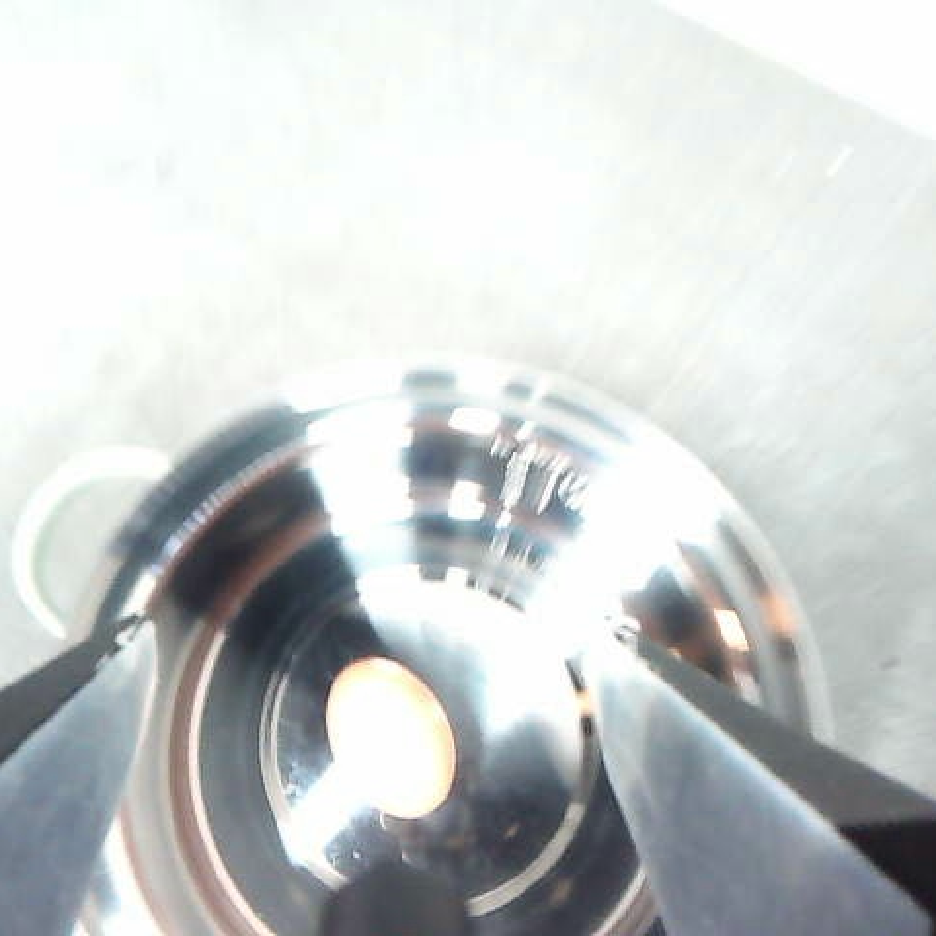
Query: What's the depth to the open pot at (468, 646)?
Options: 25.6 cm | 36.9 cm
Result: 36.9 cm
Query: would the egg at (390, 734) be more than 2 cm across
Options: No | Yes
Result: Yes
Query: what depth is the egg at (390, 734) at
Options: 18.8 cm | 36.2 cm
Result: 36.2 cm
